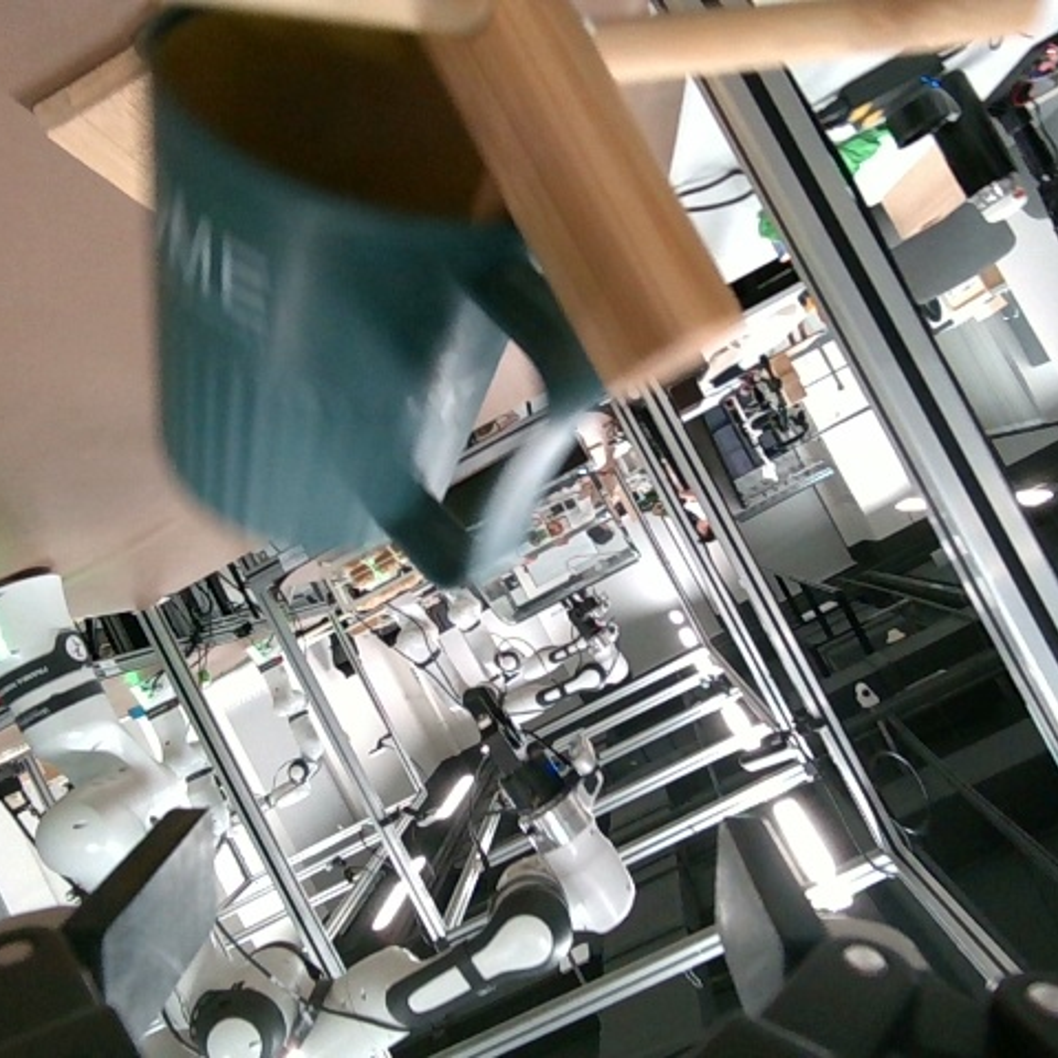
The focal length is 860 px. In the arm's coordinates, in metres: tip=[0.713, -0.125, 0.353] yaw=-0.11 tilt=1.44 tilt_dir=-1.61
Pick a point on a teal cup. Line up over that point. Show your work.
Teal cup: at (342, 309)
Going straight down, the gripper lands at: (204, 372)
Offset right in the image: about 0.030 m
Offset up in the image: about 0.015 m
Image right, in the arm's axes = (cos(yaw), sin(yaw)) = (cos(-0.11), sin(-0.11)) = (0.994, -0.110)
Image up, in the arm's axes = (-sin(yaw), cos(yaw)) = (0.110, 0.994)
Move = offset right * image right + offset up * image up = 0.030 * (0.994, -0.110) + 0.015 * (0.110, 0.994) = (0.031, 0.012) m
Target = tip + move = (0.713, -0.125) + (0.031, 0.012) = (0.744, -0.113) m
Length of the move = sqrt(0.031^2 + 0.012^2) = 0.033 m
Lined up to begin with (within 0.02 m)? 0.033 >= 0.02, so no
